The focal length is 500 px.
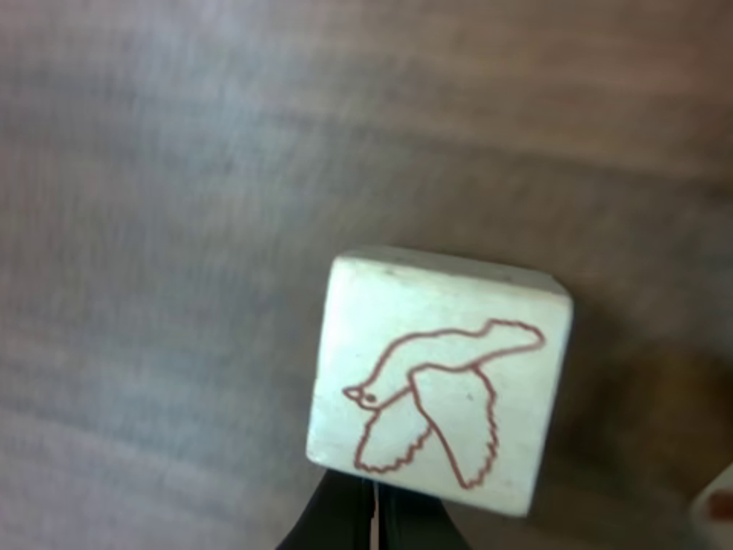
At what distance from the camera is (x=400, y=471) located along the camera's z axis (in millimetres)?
69

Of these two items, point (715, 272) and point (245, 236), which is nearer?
point (715, 272)

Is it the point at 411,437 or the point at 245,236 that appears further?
the point at 245,236

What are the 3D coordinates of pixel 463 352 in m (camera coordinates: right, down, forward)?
(0.013, 0.010, 0.066)

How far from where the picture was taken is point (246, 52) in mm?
94

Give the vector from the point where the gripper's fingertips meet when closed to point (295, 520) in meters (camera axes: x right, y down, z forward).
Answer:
(-0.017, 0.020, 0.015)

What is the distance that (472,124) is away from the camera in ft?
0.282

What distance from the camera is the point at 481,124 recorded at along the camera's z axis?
8.6 cm

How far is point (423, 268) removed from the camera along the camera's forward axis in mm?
68

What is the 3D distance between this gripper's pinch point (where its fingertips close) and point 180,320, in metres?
0.050

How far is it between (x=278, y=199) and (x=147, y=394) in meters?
0.056

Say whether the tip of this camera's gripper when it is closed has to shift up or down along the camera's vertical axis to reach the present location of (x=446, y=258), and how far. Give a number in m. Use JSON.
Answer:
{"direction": "up", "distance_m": 0.037}

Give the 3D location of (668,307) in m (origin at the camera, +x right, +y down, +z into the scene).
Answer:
(0.052, 0.006, 0.083)

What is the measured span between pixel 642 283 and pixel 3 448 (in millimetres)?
154

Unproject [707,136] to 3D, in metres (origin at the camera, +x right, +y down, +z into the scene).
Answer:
(0.055, -0.022, 0.077)

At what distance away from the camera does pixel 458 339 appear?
2.58 inches

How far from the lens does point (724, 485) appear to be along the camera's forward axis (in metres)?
0.085

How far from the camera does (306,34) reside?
0.091 meters

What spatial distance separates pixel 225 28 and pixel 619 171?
3.01 inches

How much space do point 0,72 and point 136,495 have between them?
0.101 meters

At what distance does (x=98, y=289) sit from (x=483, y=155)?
88 mm

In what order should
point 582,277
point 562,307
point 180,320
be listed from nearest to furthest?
point 562,307 < point 582,277 < point 180,320

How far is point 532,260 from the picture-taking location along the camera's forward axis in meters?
0.087

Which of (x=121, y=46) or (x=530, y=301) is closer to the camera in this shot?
(x=530, y=301)

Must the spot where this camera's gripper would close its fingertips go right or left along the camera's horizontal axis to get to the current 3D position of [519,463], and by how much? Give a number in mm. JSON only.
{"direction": "right", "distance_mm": 19}

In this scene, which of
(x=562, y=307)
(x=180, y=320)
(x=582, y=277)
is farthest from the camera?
(x=180, y=320)

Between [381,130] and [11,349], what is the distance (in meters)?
0.105
